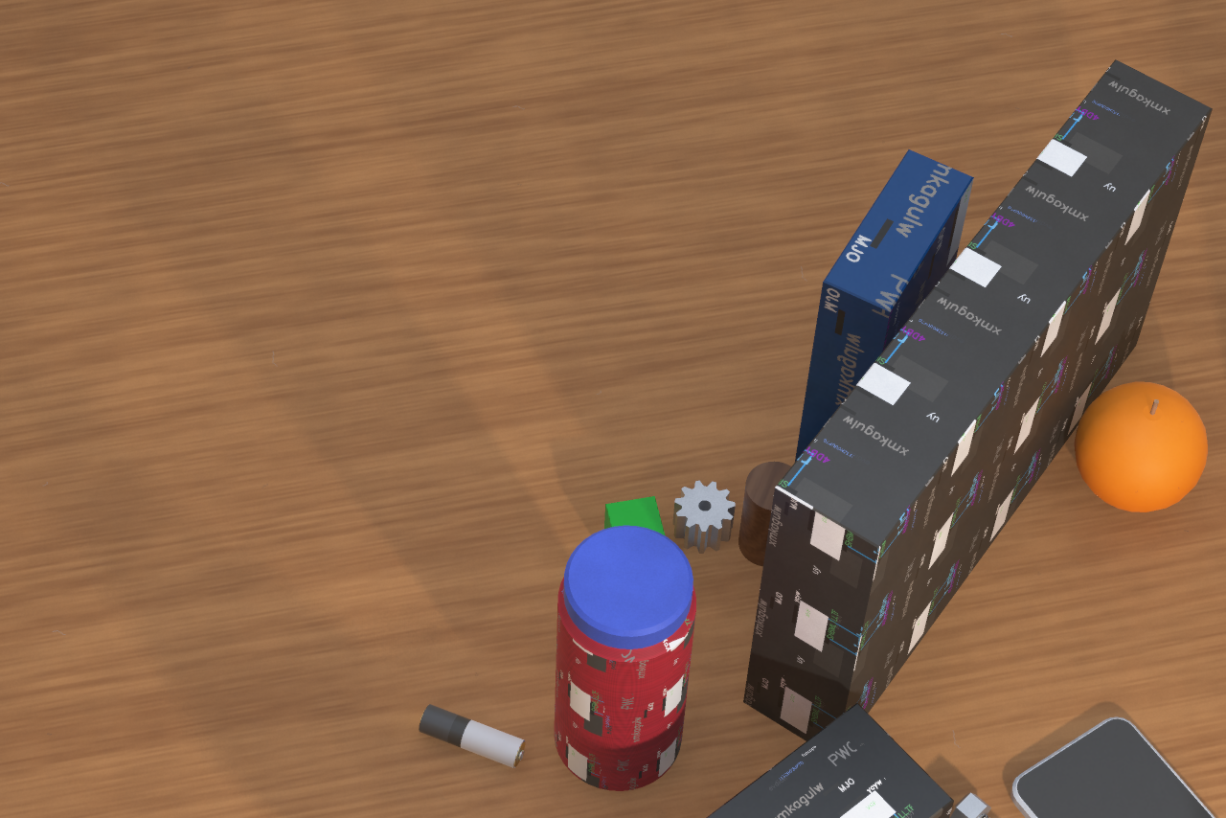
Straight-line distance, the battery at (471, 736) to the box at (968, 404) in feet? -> 1.0 ft.
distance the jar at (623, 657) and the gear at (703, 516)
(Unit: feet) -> 0.6 ft.
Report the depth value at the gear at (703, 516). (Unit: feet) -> 4.5 ft.
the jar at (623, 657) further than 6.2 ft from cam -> No.
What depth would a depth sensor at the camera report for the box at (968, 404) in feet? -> 3.9 ft.
